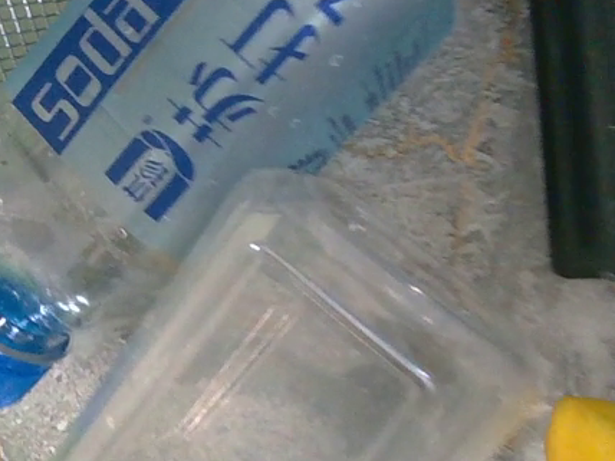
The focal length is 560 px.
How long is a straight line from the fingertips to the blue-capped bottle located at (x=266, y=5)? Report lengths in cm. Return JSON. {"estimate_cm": 7.2}
